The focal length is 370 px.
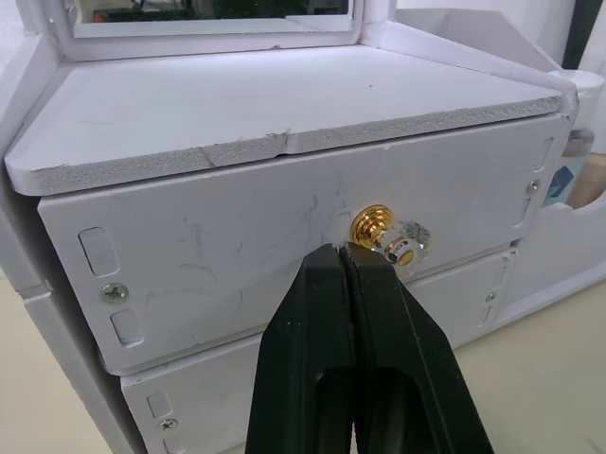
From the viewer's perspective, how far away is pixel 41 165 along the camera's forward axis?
0.223 ft

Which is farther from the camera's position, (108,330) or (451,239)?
(451,239)

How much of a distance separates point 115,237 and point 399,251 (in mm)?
69

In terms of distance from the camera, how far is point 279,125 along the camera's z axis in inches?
3.42

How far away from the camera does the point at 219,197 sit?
0.269ft

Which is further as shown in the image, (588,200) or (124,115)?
(588,200)

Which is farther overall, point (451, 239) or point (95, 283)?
point (451, 239)

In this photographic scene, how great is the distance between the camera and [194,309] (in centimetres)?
9.3

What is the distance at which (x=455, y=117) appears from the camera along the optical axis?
0.102 meters

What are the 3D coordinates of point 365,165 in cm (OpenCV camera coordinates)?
(1.6, -1.5, 9.4)

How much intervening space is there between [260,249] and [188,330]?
2.9 cm

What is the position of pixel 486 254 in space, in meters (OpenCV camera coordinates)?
(0.071, 0.012, 0.143)

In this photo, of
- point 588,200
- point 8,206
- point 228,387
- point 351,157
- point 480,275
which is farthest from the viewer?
point 588,200

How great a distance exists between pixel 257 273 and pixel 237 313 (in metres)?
0.013

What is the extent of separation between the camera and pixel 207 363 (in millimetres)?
103

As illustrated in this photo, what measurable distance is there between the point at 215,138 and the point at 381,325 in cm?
5.2

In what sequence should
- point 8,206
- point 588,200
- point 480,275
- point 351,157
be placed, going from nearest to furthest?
point 8,206, point 351,157, point 480,275, point 588,200

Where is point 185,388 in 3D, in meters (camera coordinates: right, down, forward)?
(-0.034, 0.047, 0.105)

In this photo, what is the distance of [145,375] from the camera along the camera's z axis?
9.9 centimetres

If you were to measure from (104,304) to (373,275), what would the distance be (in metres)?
0.060

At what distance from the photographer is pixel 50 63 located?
13.5 cm

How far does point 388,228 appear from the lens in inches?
4.01

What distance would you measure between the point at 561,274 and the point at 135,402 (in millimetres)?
203
